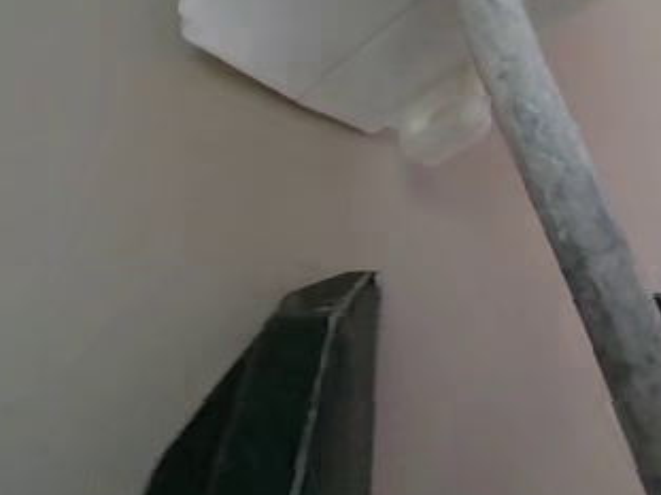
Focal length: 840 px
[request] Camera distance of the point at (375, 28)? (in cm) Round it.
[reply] approximately 11 centimetres
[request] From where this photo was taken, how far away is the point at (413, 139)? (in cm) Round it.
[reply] approximately 12 centimetres
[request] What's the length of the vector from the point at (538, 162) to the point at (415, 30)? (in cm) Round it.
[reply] approximately 4 centimetres
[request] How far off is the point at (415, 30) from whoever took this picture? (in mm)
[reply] approximately 105 millimetres
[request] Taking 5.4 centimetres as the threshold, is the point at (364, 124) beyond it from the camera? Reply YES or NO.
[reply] YES
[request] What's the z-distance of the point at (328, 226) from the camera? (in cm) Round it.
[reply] approximately 12 centimetres
